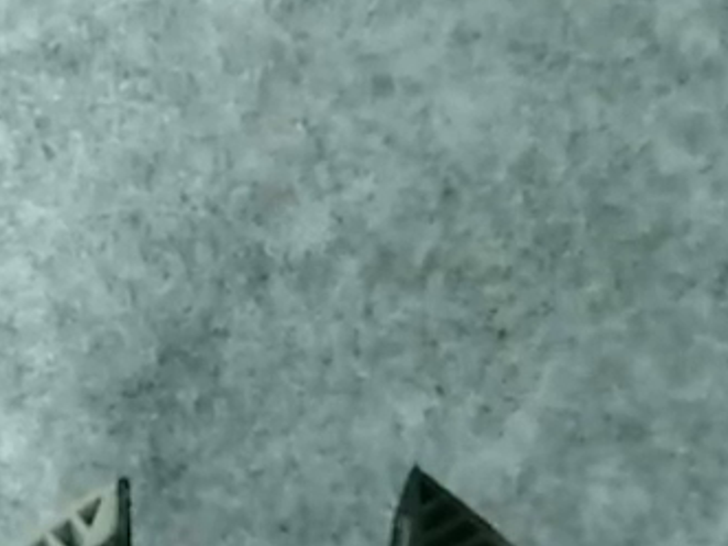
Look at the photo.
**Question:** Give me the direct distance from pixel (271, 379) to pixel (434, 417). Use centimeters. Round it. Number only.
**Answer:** 2

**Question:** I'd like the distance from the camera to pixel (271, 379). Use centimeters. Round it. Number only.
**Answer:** 13

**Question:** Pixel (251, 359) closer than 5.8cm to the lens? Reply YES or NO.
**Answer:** NO.

